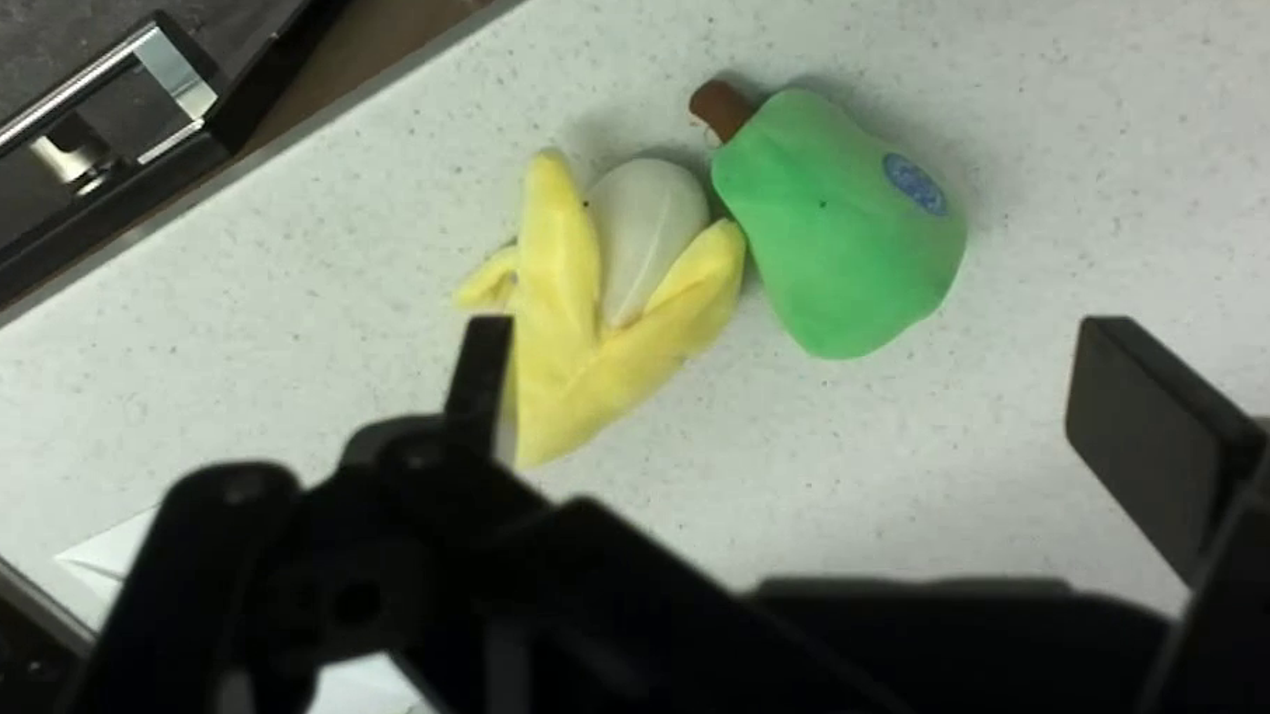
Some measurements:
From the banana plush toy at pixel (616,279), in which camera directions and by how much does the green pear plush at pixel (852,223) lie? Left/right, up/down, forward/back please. 6.9 cm to the right, 1.8 cm up, 1.8 cm back
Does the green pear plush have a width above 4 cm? yep
